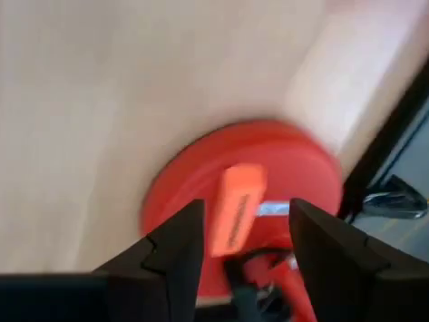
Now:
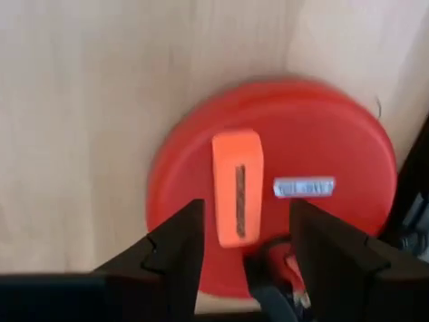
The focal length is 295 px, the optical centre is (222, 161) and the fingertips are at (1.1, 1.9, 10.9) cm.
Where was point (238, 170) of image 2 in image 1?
[242, 196]
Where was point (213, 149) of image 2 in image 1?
[226, 176]
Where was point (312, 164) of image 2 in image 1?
[289, 193]
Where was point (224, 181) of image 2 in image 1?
[229, 203]
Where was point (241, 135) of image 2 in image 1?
[250, 169]
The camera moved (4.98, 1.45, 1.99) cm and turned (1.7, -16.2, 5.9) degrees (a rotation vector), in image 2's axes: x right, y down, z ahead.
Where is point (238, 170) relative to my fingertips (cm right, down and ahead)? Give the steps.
Match in image 1: (242, 196)
Lens distortion: small
Corrected for the turn = (242, 196) rotated by (-1.7, 16.2, -5.9) degrees = (334, 201)
Parallax in x = 334 − 238 = 96 px
Pixels from centre = 334 − 222 = 112 px
Depth = (focal length × move right − pixels from centre × move ahead) ÷ parallax = (295 × 4.98 − 112 × 1.99) ÷ 96 = (1469.1 − 222.88) ÷ 96 = 1246.22 ÷ 96 = 13.0 cm
Right of the camera = (x − centre x) × depth ÷ focal length = (238 − 222) × 13.0 ÷ 295 = 0.7 cm
Down from the camera = (y − centre y) × depth ÷ focal length = (170 − 161) × 13.0 ÷ 295 = 0.4 cm
From the fingertips = (right, down, depth) − fingertips = (0.7, 0.4, 13.0) − (1.1, 1.9, 10.9) = (-0.4, -1.5, 2.1) cm
Between the fingers? no
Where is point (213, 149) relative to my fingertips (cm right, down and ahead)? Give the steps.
Match in image 1: (226, 176)
Lens distortion: small
Corrected for the turn = (226, 176) rotated by (-1.7, 16.2, -5.9) degrees = (314, 181)
Parallax in x = 314 − 213 = 101 px
Pixels from centre = 314 − 222 = 92 px
Depth = (focal length × move right − pixels from centre × move ahead) ÷ parallax = (295 × 4.98 − 92 × 1.99) ÷ 101 = (1469.1 − 183.08) ÷ 101 = 1286.02 ÷ 101 = 12.7 cm
Right of the camera = (x − centre x) × depth ÷ focal length = (213 − 222) × 12.7 ÷ 295 = -0.4 cm
Down from the camera = (y − centre y) × depth ÷ focal length = (149 − 161) × 12.7 ÷ 295 = -0.5 cm
From the fingertips = (right, down, depth) − fingertips = (-0.4, -0.5, 12.7) − (1.1, 1.9, 10.9) = (-1.5, -2.4, 1.8) cm
Between the fingers? no
